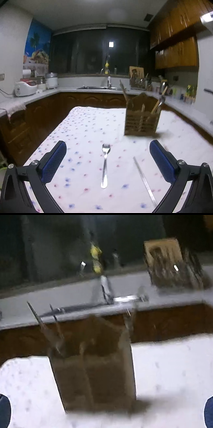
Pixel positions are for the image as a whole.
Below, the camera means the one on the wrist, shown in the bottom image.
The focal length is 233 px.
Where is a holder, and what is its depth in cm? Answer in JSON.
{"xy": [95, 372], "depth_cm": 40.5}
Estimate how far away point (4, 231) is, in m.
2.091
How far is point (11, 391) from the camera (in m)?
0.569
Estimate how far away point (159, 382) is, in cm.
49.8
